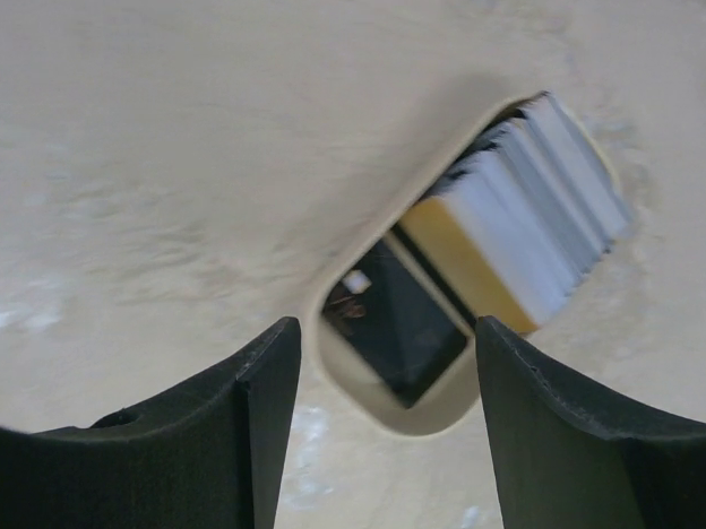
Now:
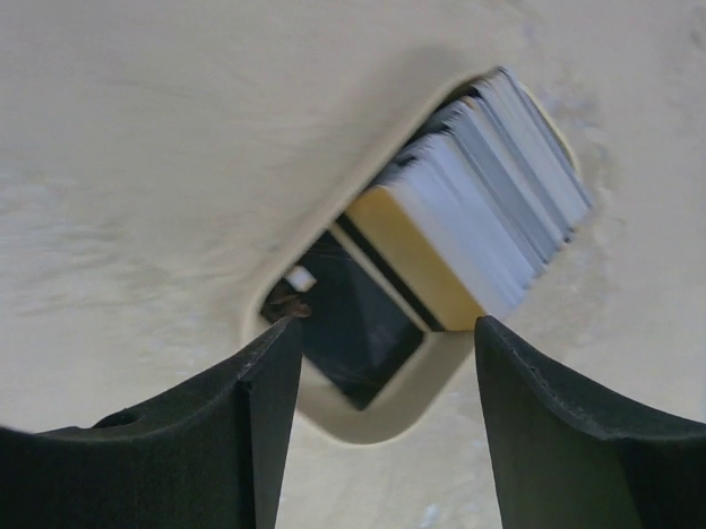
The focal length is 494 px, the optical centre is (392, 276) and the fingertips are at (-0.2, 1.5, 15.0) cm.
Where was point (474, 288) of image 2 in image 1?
[519, 294]
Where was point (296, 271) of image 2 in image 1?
[353, 275]
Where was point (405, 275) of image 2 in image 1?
[453, 281]
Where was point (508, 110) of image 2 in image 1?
[552, 130]
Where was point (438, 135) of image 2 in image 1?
[486, 151]
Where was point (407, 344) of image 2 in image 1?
[452, 347]
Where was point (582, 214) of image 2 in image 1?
[620, 226]
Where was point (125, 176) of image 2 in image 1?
[207, 186]
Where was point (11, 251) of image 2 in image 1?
[111, 249]
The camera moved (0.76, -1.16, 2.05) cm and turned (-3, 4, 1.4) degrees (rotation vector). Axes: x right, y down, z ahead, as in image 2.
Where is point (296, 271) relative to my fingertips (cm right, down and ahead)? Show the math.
In image 1: (353, 275)
Lens distortion: small
Without the rotation = (353, 275) rotated by (3, -4, -1.4) degrees = (318, 250)
Disparity in x = 318 - 296 = 22 px
Pixels from centre = 318 - 392 = -74 px
Depth = (focal length × move right - pixels from centre × move ahead) / disparity = (494 × 0.76 - (-74) × 2.05) / 22 = (375.44 - (-151.7)) / 22 = 527.14 / 22 = 24.0 cm
Right of the camera = (x - centre x) × depth / focal length = (296 - 392) × 24.0 / 494 = -4.7 cm
Down from the camera = (y - centre y) × depth / focal length = (271 - 276) × 24.0 / 494 = -0.2 cm
From the fingertips = (right, down, depth) - fingertips = (-4.7, -0.2, 24.0) - (-0.2, 1.5, 15.0) = (-4.5, -1.7, 9.0) cm
Between the fingers? no
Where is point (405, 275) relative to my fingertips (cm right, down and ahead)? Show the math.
In image 1: (453, 281)
Lens distortion: small
Without the rotation = (453, 281) rotated by (3, -4, -1.4) degrees = (418, 254)
Disparity in y = 254 - 275 = -21 px
Pixels from centre = 254 - 276 = -22 px
Depth = (focal length × move down - pixels from centre × move ahead) / disparity = (494 × (-1.16) - (-22) × 2.05) / (-21) = (-573.04 - (-45.1)) / (-21) = -527.94 / (-21) = 25.1 cm
Right of the camera = (x - centre x) × depth / focal length = (405 - 392) × 25.1 / 494 = 0.7 cm
Down from the camera = (y - centre y) × depth / focal length = (275 - 276) × 25.1 / 494 = -0.1 cm
From the fingertips = (right, down, depth) - fingertips = (0.7, -0.1, 25.1) - (-0.2, 1.5, 15.0) = (0.9, -1.6, 10.1) cm
Between the fingers? no
